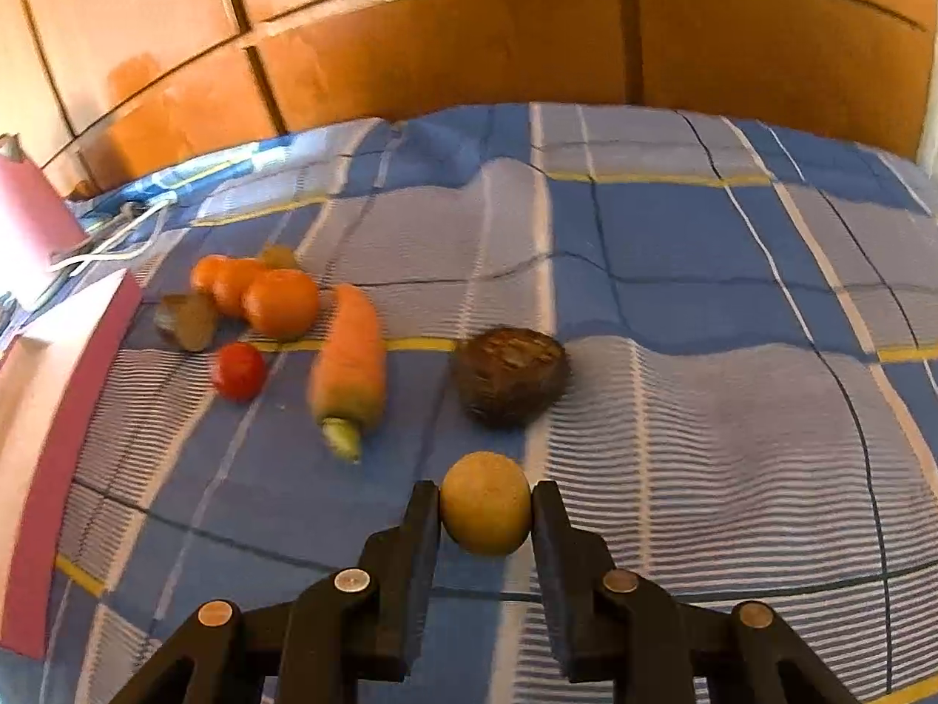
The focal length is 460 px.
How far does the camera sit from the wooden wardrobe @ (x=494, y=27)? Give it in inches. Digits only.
13.4
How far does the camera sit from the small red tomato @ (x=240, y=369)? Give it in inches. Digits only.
7.7
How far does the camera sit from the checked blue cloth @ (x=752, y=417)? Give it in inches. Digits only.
6.0
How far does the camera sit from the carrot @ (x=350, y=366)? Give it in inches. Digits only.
6.7
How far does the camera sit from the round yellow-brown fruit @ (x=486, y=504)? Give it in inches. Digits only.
4.3
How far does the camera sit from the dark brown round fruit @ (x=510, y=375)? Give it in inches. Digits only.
6.4
